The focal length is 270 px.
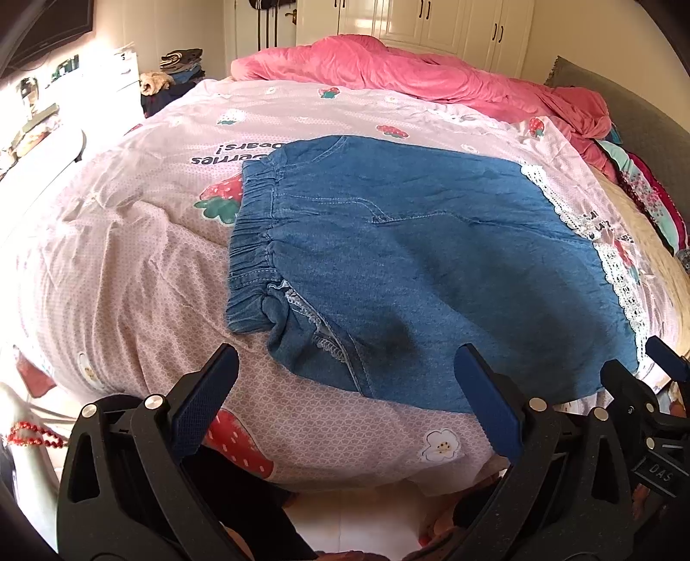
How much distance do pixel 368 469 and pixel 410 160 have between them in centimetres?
33.8

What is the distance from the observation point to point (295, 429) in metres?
0.14

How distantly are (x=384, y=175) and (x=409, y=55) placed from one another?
4.703 feet

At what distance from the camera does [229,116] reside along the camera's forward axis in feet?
1.36

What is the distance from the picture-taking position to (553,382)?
0.14 metres

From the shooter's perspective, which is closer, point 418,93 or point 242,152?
point 242,152

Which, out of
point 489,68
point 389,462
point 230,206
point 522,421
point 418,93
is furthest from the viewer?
point 489,68

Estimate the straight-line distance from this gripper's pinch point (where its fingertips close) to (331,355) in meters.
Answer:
0.02

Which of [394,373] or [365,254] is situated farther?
[365,254]

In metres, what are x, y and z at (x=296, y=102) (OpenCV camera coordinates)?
(-0.104, -0.369, 0.479)

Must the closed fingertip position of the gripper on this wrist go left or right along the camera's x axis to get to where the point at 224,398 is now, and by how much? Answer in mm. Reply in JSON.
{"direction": "left", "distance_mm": 47}

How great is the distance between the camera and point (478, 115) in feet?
1.81

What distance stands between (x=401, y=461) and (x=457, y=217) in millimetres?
217

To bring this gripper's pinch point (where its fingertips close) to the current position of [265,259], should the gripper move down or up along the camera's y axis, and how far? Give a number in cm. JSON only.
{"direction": "up", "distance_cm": 4.5}

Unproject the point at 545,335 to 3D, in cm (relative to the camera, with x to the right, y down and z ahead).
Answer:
(16.4, 5.0, 16.8)

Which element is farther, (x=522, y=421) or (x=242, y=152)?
(x=242, y=152)

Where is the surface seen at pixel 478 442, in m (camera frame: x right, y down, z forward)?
(0.093, 0.118, 0.141)

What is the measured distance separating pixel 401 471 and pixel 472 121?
710 millimetres

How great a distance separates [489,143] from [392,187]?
0.38 meters

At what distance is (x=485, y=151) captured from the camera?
0.43 m

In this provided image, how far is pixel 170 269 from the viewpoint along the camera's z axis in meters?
0.18

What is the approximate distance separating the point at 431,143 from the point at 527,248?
0.27 meters

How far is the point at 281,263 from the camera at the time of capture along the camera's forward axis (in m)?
0.17

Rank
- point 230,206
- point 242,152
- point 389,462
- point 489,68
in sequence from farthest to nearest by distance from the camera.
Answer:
point 489,68 → point 242,152 → point 230,206 → point 389,462

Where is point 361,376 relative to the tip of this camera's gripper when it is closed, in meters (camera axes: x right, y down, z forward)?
(0.010, 0.021, 0.009)

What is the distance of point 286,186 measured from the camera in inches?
9.47

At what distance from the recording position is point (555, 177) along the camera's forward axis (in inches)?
15.91
